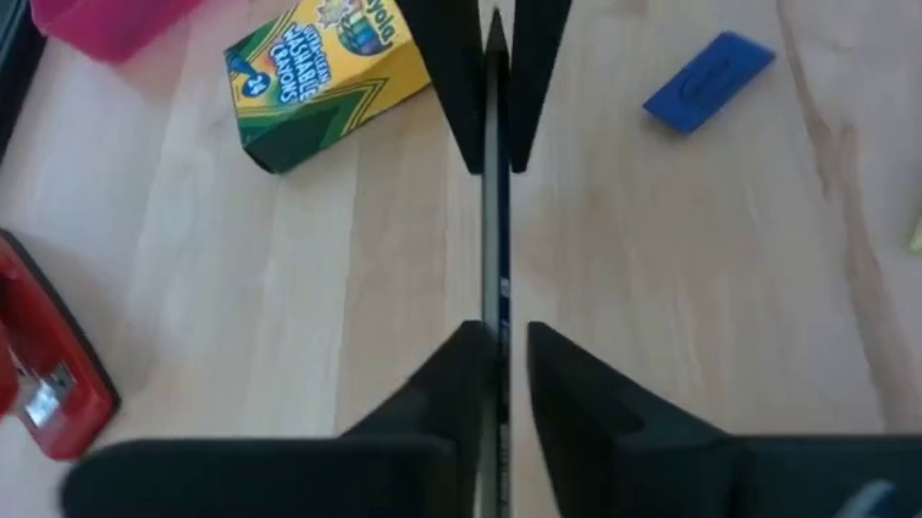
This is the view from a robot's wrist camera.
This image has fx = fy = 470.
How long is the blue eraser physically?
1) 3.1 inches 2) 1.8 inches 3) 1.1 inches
2) 1.8 inches
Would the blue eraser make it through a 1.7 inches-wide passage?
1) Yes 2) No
1) Yes
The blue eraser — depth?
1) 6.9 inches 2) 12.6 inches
1) 6.9 inches
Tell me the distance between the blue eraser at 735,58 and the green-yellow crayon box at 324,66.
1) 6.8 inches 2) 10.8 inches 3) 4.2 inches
1) 6.8 inches
